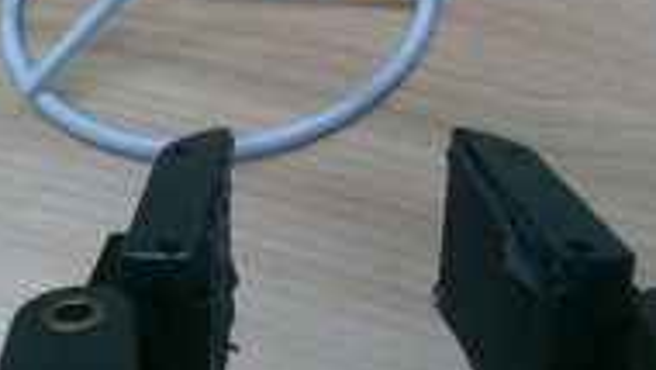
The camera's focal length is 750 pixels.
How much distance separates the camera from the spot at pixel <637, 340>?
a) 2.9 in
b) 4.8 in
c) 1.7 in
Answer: a
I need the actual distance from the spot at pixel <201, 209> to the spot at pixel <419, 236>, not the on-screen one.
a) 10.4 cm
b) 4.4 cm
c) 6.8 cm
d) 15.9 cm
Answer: a
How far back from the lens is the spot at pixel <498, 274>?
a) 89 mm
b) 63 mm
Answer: a
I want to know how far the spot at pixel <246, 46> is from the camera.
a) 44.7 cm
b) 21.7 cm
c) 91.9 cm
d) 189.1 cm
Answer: b
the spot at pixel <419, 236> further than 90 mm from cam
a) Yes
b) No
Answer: a
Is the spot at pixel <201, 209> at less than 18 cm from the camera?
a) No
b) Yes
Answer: b
